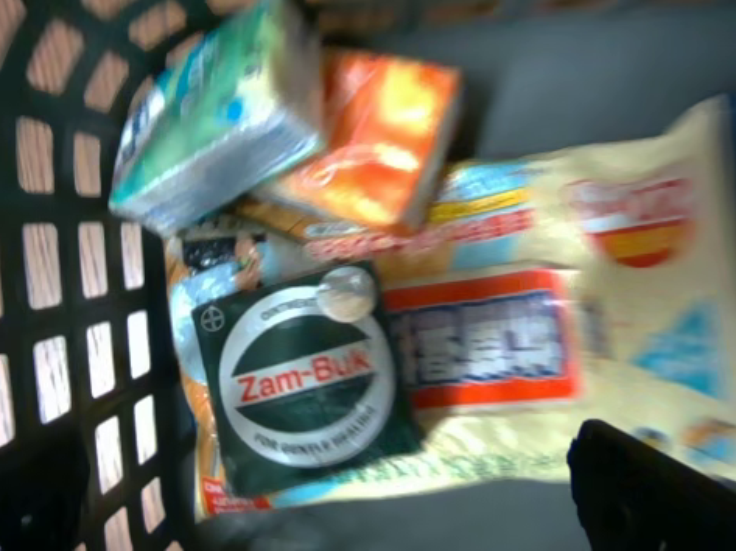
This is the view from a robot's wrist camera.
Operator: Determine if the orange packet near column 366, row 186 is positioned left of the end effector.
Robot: no
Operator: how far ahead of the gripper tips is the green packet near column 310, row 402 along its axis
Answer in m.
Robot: about 0.052 metres
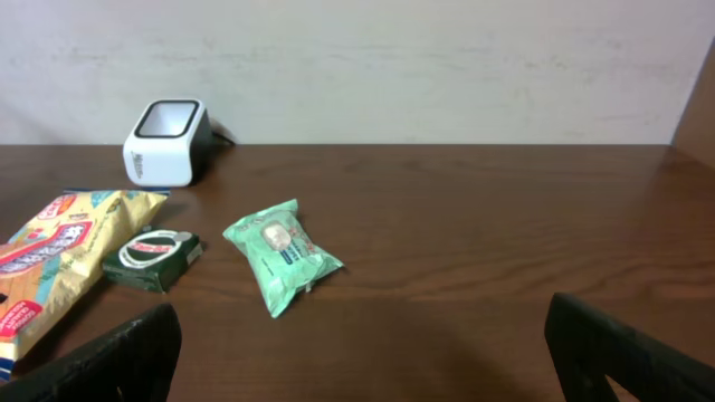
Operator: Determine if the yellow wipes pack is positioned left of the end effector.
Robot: yes
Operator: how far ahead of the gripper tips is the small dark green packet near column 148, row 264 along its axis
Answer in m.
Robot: about 0.192 metres
